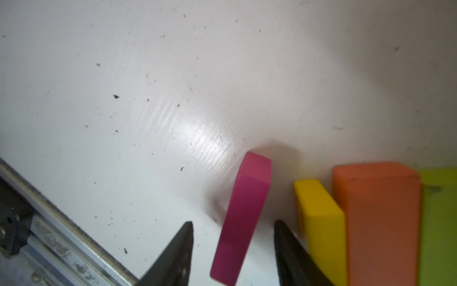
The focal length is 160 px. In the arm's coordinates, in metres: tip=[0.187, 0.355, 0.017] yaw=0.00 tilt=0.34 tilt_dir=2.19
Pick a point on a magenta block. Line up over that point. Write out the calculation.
Magenta block: at (246, 210)
Spot straight below the gripper: (233, 231)
Gap right in the picture ≈ 0.010 m
Gap up in the picture ≈ 0.024 m
Picture right, in the arm's axes = (cos(yaw), sin(yaw)) = (cos(0.00), sin(0.00)) = (1.000, 0.000)
Picture up, in the arm's axes = (-sin(yaw), cos(yaw)) = (0.000, 1.000)
Move = gap right × picture right + gap up × picture up = 0.010 × (1.000, 0.000) + 0.024 × (0.000, 1.000) = (0.010, 0.024) m
Goal = tip + move = (0.187, 0.355) + (0.010, 0.024) = (0.197, 0.379) m
Length of the move = √(0.010² + 0.024²) = 0.026 m
Lined up to begin with (within 0.02 m)? 0.026 ≥ 0.02, so no
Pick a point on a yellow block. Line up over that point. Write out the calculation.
Yellow block: at (319, 223)
Spot straight below the gripper: (233, 231)
Gap right in the picture ≈ 0.041 m
Gap up in the picture ≈ 0.023 m
Picture right, in the arm's axes = (cos(yaw), sin(yaw)) = (cos(0.00), sin(0.00)) = (1.000, 0.000)
Picture up, in the arm's axes = (-sin(yaw), cos(yaw)) = (0.000, 1.000)
Move = gap right × picture right + gap up × picture up = 0.041 × (1.000, 0.000) + 0.023 × (0.000, 1.000) = (0.041, 0.023) m
Goal = tip + move = (0.187, 0.355) + (0.041, 0.023) = (0.228, 0.378) m
Length of the move = √(0.041² + 0.023²) = 0.047 m
Lined up to begin with (within 0.02 m)? 0.047 ≥ 0.02, so no
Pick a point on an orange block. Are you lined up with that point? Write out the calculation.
Orange block: at (379, 217)
Spot straight below the gripper: (233, 231)
Gap right in the picture ≈ 0.069 m
Gap up in the picture ≈ 0.022 m
Picture right, in the arm's axes = (cos(yaw), sin(yaw)) = (cos(0.00), sin(0.00)) = (1.000, 0.000)
Picture up, in the arm's axes = (-sin(yaw), cos(yaw)) = (0.000, 1.000)
Move = gap right × picture right + gap up × picture up = 0.069 × (1.000, 0.000) + 0.022 × (0.000, 1.000) = (0.069, 0.022) m
Goal = tip + move = (0.187, 0.355) + (0.069, 0.022) = (0.256, 0.377) m
Length of the move = √(0.069² + 0.022²) = 0.072 m
Lined up (within 0.02 m)? 0.072 ≥ 0.02, so no
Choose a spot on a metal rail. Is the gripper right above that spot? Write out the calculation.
Metal rail: at (49, 235)
Spot straight below the gripper: (233, 231)
Gap right in the picture ≈ -0.178 m
Gap up in the picture ≈ -0.042 m
Picture right, in the arm's axes = (cos(yaw), sin(yaw)) = (cos(0.00), sin(0.00)) = (1.000, 0.000)
Picture up, in the arm's axes = (-sin(yaw), cos(yaw)) = (0.000, 1.000)
Move = gap right × picture right + gap up × picture up = -0.178 × (1.000, 0.000) + (-0.042) × (0.000, 1.000) = (-0.178, -0.042) m
Goal = tip + move = (0.187, 0.355) + (-0.178, -0.042) = (0.009, 0.313) m
Length of the move = √((-0.178)² + (-0.042)²) = 0.183 m
Lined up (within 0.02 m)? 0.183 ≥ 0.02, so no
